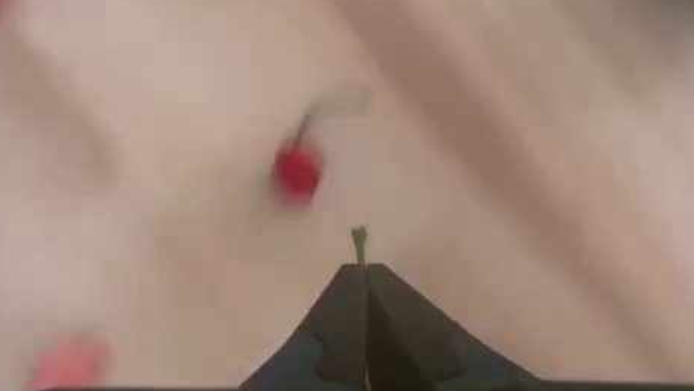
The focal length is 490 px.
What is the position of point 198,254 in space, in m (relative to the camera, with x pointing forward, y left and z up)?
(0.206, 0.064, -0.025)

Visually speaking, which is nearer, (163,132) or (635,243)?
(163,132)

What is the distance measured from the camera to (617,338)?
24.1 centimetres

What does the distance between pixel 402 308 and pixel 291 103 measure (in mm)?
144

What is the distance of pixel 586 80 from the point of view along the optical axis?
232 mm

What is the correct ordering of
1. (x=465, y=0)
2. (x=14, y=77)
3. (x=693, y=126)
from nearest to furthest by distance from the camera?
(x=14, y=77)
(x=465, y=0)
(x=693, y=126)

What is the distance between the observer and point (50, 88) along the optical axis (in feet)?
0.633

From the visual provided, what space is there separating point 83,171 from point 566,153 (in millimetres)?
214

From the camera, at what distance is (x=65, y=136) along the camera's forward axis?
0.195m

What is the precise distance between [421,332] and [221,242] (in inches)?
5.89

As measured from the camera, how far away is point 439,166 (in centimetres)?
22.2

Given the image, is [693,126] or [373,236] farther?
[693,126]

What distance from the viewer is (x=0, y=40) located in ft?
0.620

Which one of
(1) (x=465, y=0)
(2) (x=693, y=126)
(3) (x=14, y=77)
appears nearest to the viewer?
(3) (x=14, y=77)

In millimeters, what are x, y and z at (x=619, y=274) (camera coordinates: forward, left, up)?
(239, -130, -37)

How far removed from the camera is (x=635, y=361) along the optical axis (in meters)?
0.243

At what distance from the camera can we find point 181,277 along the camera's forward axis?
0.205 metres

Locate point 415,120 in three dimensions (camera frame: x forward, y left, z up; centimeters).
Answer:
(21.9, -3.0, 3.3)

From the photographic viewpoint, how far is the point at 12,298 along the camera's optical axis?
0.637 feet

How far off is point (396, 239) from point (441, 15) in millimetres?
101

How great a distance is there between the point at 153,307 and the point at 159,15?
0.123m

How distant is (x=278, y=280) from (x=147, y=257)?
0.185 feet

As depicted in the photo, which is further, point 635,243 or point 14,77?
point 635,243
